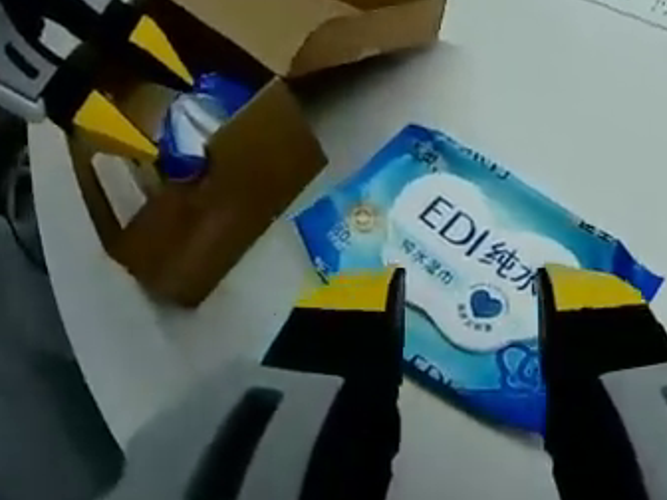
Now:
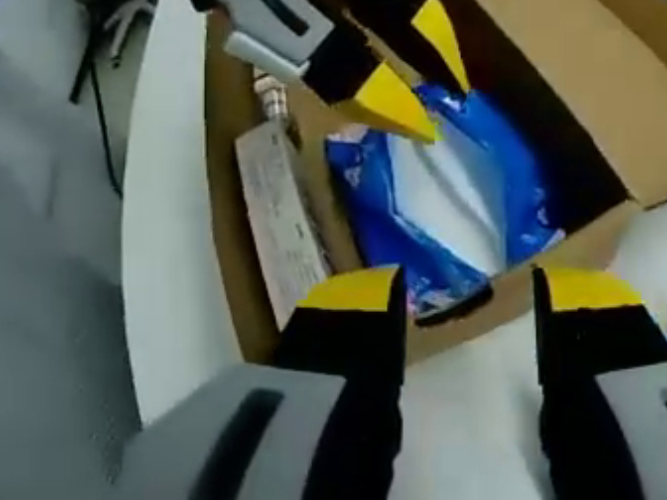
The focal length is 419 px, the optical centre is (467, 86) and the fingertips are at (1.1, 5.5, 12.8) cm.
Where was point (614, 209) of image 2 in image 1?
[264, 88]
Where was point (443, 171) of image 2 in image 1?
[204, 126]
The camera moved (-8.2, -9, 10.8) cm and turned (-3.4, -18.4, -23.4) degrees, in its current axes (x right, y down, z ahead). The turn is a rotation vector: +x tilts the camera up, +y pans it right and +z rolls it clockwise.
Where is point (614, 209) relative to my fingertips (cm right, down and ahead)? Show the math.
Same point in image 1: (264, 88)
Lens distortion: too large to triangulate
Depth ~ 14.1 cm
Right of the camera ~ 5.3 cm
Down from the camera ~ 4.5 cm
From the fingertips = (right, down, depth) - fingertips = (5.3, 4.5, 14.1) - (1.1, 5.5, 12.8) = (4.2, -1.0, 1.3) cm
Is that point where the fingertips would close? maybe
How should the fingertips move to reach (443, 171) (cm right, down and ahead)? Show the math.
Same point in image 1: (204, 126)
Lens distortion: too large to triangulate
Depth ~ 20.0 cm
Right of the camera ~ -1.2 cm
Down from the camera ~ 4.2 cm
From the fingertips = (right, down, depth) - fingertips = (-1.2, 4.2, 20.0) - (1.1, 5.5, 12.8) = (-2.3, -1.3, 7.2) cm
Is that point where the fingertips would close? no
